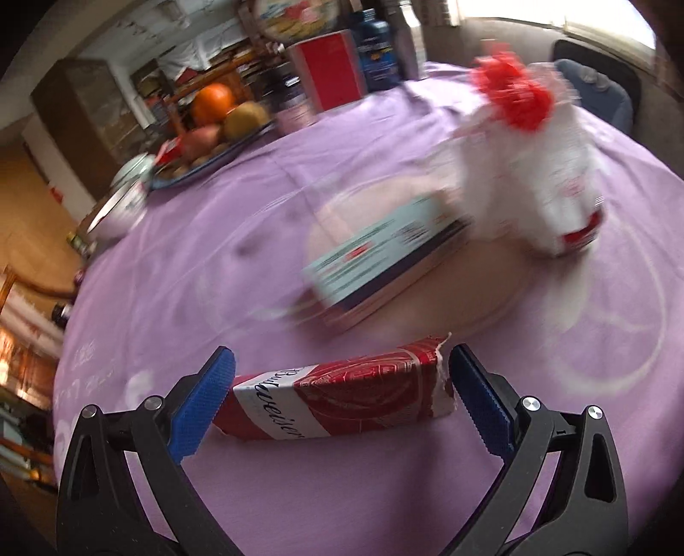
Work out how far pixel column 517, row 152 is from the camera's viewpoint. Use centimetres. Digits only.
11.0
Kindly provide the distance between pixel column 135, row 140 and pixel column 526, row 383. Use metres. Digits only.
3.327
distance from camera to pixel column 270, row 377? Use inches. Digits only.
4.2
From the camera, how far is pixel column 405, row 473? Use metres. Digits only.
0.091
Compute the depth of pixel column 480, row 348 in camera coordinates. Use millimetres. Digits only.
118
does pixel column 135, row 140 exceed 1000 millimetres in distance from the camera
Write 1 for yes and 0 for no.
1
